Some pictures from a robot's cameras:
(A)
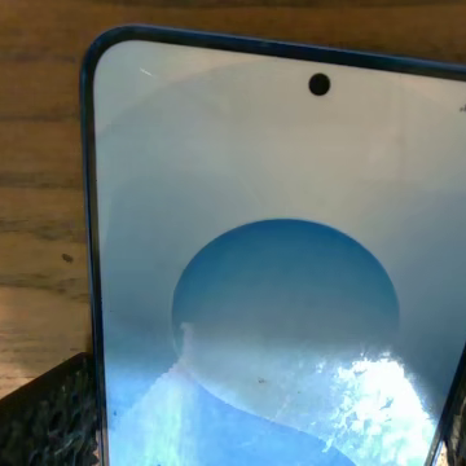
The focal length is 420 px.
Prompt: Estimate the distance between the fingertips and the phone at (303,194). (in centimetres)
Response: 4.6 cm

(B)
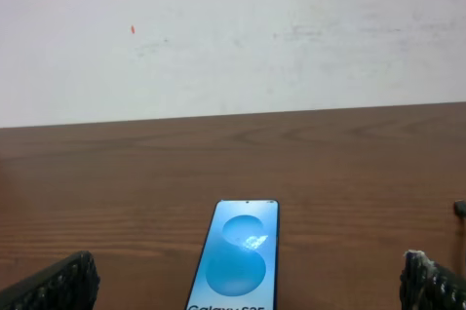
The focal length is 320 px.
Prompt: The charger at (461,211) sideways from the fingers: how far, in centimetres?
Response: Right: 22.8 cm

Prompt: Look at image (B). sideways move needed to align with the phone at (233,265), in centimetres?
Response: Left: 2.0 cm

